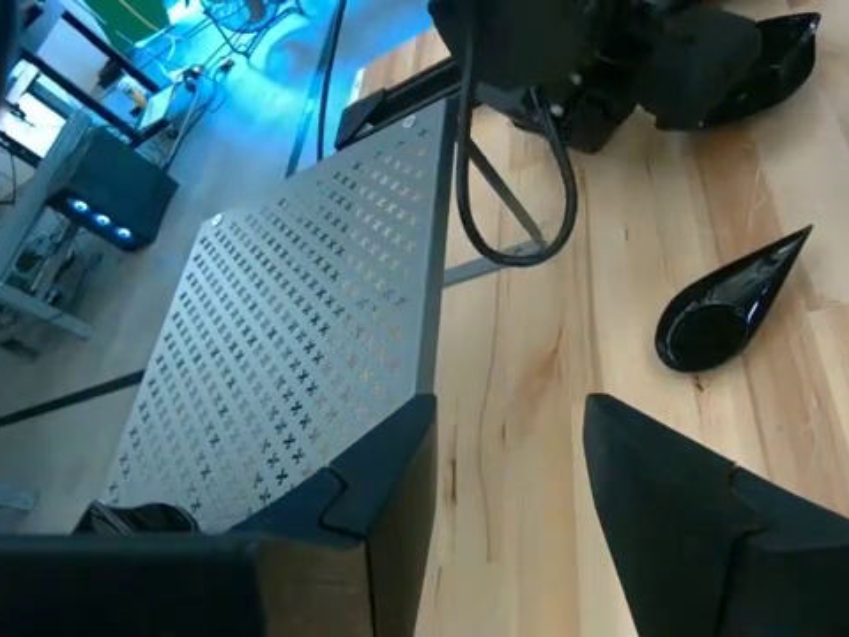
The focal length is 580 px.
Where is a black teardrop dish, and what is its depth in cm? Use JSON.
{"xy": [715, 312], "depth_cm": 30.3}
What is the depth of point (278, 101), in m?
3.202
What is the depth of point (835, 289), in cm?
29.0
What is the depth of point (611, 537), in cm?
9.3
